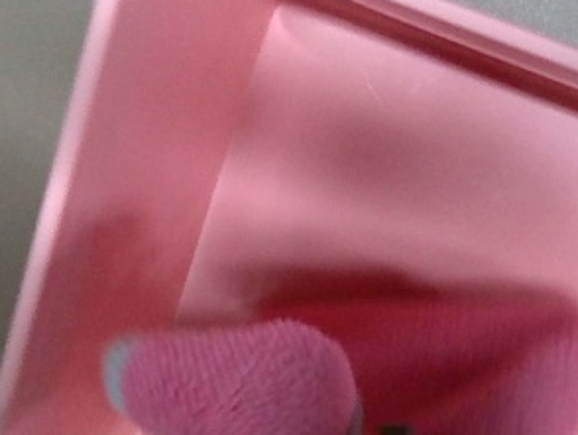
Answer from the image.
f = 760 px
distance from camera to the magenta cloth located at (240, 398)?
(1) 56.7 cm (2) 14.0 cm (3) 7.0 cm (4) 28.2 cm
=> 2
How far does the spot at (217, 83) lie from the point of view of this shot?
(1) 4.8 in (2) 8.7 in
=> 2
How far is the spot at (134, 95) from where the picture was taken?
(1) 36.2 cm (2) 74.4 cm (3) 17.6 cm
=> 3
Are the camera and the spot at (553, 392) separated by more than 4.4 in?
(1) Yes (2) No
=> 1
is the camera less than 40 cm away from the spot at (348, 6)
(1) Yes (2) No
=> 1
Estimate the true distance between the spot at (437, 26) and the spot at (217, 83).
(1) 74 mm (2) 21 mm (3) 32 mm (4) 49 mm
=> 1
